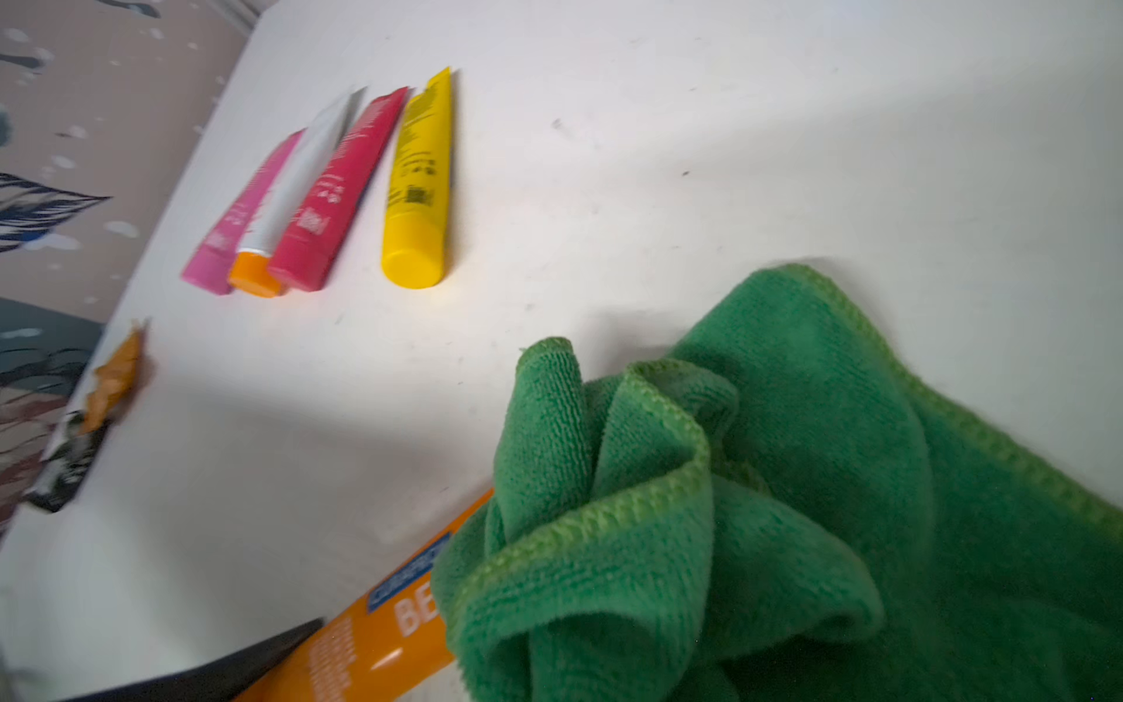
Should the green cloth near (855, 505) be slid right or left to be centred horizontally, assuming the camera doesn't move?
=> left
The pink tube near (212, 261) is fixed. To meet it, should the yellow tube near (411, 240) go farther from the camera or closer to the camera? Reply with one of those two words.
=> farther
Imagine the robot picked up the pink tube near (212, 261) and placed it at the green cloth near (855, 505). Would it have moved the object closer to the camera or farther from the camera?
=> closer
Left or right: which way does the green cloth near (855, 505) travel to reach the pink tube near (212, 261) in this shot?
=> left
